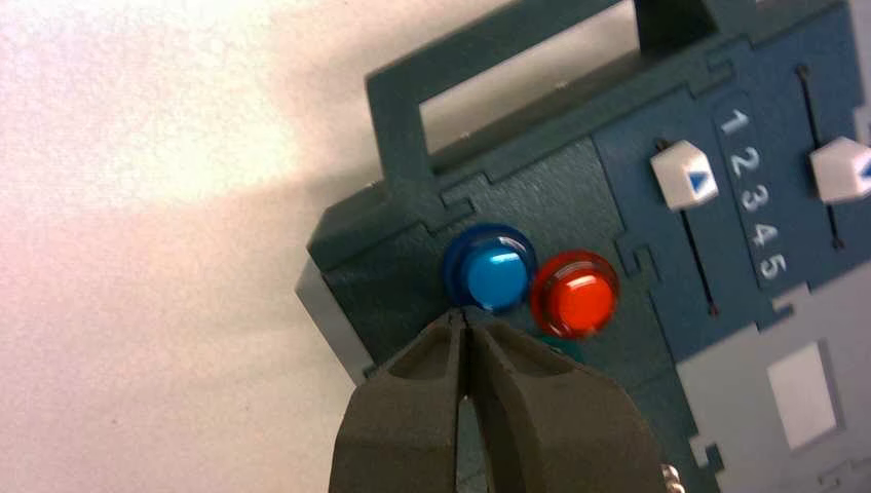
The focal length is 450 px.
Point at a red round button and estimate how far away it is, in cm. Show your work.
Position in the image: (575, 287)
Opposite edges: (531, 294), (617, 294)
Apparent span = 617 - 531 = 86 px
Real span: about 2.9 cm
Depth = focal length * real span / apparent span = 450 * 2.9 / 86 = 15.2 cm
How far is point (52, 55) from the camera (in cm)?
18.8
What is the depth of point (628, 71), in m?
0.15
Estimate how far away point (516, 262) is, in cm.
14.1
